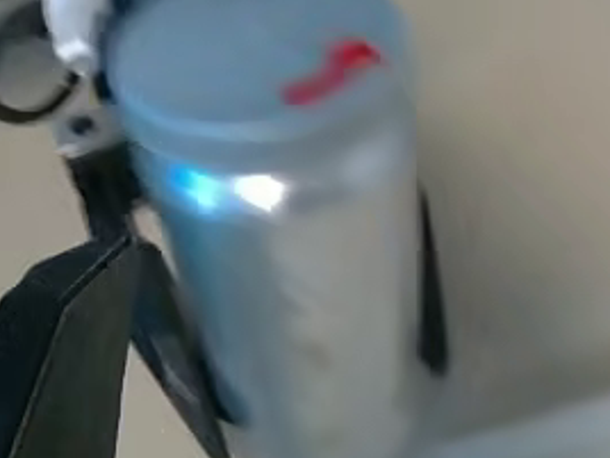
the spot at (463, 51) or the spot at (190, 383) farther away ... The spot at (463, 51).
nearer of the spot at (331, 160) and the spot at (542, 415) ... The spot at (331, 160).
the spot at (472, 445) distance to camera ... 28.6cm.
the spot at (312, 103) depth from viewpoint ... 13.5cm.
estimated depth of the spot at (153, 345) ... 19.9cm.
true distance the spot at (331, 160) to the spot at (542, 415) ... 18.2cm.
